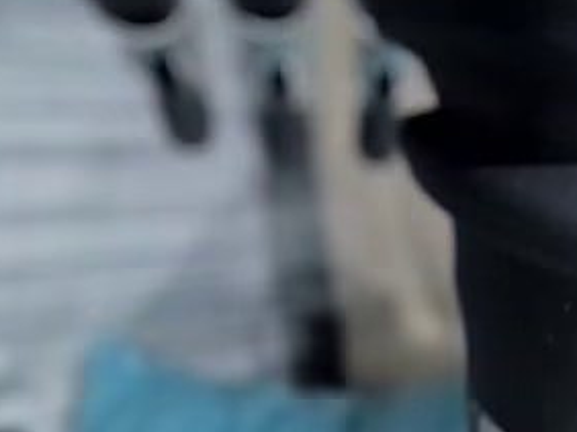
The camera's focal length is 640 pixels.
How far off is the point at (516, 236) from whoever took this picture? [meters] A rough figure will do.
approximately 0.07 m

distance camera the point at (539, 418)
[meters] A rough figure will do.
approximately 0.08 m

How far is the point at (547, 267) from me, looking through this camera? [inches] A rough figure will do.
approximately 3 in

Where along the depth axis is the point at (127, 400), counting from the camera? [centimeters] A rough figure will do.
approximately 51 cm

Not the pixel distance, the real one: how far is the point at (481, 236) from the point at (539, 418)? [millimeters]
approximately 27 mm

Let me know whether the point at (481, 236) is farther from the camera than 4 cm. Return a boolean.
true

